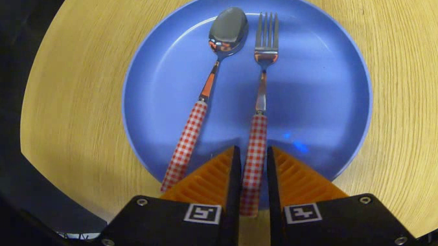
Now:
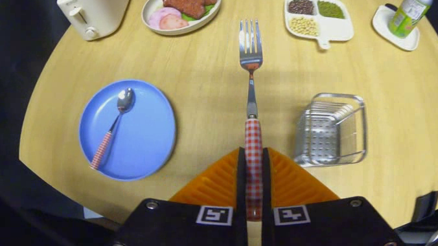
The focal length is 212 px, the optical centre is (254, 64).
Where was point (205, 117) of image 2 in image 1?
[384, 58]
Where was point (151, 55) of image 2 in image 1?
out of view
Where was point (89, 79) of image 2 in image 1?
[139, 5]
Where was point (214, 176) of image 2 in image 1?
on the gripper
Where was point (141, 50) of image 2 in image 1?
out of view
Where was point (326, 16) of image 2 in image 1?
out of view
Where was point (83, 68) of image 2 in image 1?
out of view
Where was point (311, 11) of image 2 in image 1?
out of view
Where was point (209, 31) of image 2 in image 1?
out of view
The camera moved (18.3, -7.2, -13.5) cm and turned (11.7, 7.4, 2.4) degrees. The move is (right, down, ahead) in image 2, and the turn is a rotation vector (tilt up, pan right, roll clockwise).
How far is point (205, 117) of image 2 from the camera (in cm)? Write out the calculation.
Match in image 1: (384, 58)
Lens distortion: too large to triangulate
Depth by eye ≈ 33.1 cm
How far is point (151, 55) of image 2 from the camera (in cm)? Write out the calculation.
Match in image 1: out of view, so can't triangulate
Depth by eye ≈ 40.9 cm
